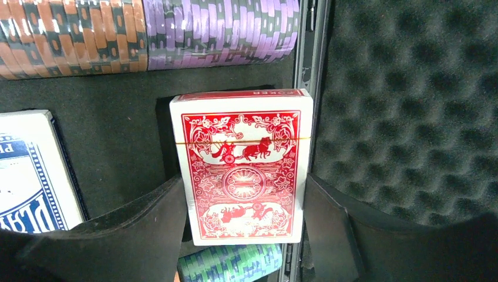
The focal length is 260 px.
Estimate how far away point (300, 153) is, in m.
0.125
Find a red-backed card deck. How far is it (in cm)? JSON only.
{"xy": [242, 129], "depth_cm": 11.8}
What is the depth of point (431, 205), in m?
0.179
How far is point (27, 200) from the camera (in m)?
0.105
